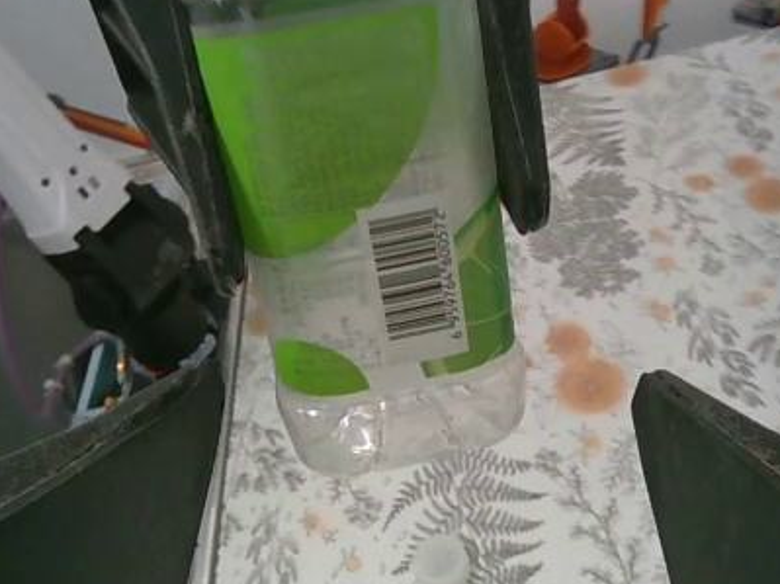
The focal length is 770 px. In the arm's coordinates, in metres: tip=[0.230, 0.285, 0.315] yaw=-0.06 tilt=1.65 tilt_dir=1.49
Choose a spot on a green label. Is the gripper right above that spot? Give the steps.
Green label: at (354, 153)
Going straight down, the gripper lands at: (444, 435)
Gap right in the picture ~ -0.004 m
Gap up in the picture ~ 0.022 m
Picture right, in the arm's axes = (cos(yaw), sin(yaw)) = (cos(-0.06), sin(-0.06)) = (0.998, -0.060)
Picture up, in the arm's axes = (-sin(yaw), cos(yaw)) = (0.060, 0.998)
Move = gap right * picture right + gap up * picture up = -0.004 * (0.998, -0.060) + 0.022 * (0.060, 0.998) = (-0.003, 0.022) m
Target = tip + move = (0.230, 0.285) + (-0.003, 0.022) = (0.227, 0.307) m
Length of the move = sqrt((-0.003)**2 + 0.022**2) = 0.022 m
Lined up (within 0.02 m)? 0.022 >= 0.02, so no
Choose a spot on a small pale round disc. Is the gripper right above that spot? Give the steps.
Small pale round disc: at (442, 559)
Going straight down, the gripper lands at: (444, 435)
Gap right in the picture ~ -0.057 m
Gap up in the picture ~ 0.112 m, ignoring height (the point only appears below the landing spot because of the viewpoint)
Picture right, in the arm's axes = (cos(yaw), sin(yaw)) = (cos(-0.06), sin(-0.06)) = (0.998, -0.060)
Picture up, in the arm's axes = (-sin(yaw), cos(yaw)) = (0.060, 0.998)
Move = gap right * picture right + gap up * picture up = -0.057 * (0.998, -0.060) + 0.112 * (0.060, 0.998) = (-0.050, 0.115) m
Target = tip + move = (0.230, 0.285) + (-0.050, 0.115) = (0.180, 0.400) m
Length of the move = sqrt((-0.050)**2 + 0.115**2) = 0.125 m
Lined up (within 0.02 m)? 0.125 >= 0.02, so no
